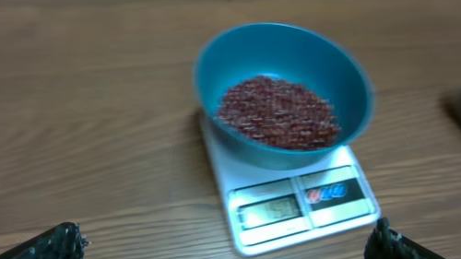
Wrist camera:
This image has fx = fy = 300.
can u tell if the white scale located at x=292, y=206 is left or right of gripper right
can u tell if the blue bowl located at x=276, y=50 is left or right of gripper right
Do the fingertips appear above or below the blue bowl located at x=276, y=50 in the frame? below
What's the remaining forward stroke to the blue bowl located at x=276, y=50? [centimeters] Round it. approx. 29 centimeters
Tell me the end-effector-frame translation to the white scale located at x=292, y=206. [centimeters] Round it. right: 6 centimeters, down: 12 centimeters and forward: 17 centimeters
